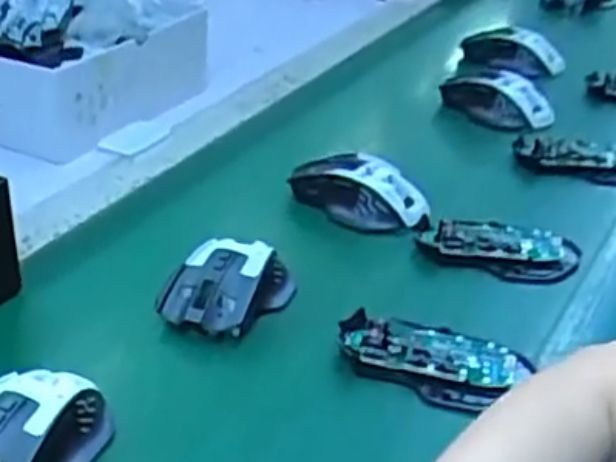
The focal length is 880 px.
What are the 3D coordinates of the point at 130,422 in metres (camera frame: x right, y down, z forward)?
(-0.101, 0.110, 0.491)

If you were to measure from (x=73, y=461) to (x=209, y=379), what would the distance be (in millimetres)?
109

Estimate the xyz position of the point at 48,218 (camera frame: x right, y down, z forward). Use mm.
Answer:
(-207, -11, 686)

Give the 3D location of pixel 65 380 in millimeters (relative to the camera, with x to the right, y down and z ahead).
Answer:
(-134, 83, 471)

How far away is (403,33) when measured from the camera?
109.8 cm

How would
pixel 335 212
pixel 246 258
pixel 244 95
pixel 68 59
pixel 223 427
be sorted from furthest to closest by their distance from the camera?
pixel 244 95, pixel 68 59, pixel 335 212, pixel 246 258, pixel 223 427

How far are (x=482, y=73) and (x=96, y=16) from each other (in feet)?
1.283

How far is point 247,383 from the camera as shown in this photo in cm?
53.4

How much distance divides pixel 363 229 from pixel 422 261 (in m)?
0.058

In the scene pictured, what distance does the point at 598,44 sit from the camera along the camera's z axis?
4.045 ft

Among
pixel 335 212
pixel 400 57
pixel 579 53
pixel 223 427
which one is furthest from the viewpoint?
pixel 579 53

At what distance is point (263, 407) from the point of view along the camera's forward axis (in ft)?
1.704

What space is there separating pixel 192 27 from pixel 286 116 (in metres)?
0.140

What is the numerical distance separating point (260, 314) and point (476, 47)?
1.745 feet

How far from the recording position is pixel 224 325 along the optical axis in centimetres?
55.1

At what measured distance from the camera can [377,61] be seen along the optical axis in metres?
1.039

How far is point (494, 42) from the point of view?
96.2cm

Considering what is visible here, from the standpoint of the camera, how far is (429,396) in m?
0.530

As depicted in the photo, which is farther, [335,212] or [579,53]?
[579,53]

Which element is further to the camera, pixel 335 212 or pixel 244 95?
pixel 244 95

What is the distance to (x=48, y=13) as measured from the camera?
934mm

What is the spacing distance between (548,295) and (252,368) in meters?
0.226

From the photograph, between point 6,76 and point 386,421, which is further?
point 6,76
